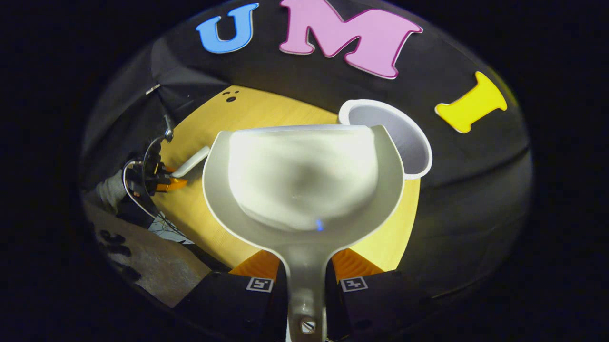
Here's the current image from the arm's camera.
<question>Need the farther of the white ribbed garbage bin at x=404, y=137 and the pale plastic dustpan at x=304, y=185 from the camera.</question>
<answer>white ribbed garbage bin</answer>
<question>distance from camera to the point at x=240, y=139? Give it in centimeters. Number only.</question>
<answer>17.3</answer>
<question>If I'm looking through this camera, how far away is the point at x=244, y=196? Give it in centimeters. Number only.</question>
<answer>16.2</answer>
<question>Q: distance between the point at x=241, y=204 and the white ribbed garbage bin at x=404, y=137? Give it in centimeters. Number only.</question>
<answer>42.3</answer>
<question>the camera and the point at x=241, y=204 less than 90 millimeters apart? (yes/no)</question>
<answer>No.</answer>
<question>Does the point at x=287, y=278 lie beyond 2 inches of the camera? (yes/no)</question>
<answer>Yes.</answer>
